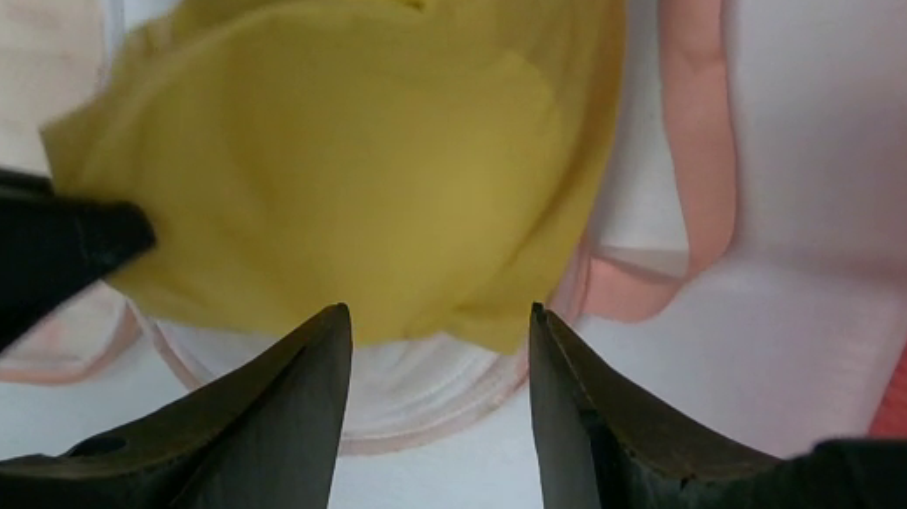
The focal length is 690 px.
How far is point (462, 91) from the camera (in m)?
0.176
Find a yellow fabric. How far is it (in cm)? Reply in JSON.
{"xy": [364, 121], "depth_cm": 17.6}
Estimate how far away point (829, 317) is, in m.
0.226
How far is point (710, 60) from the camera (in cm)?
21.4
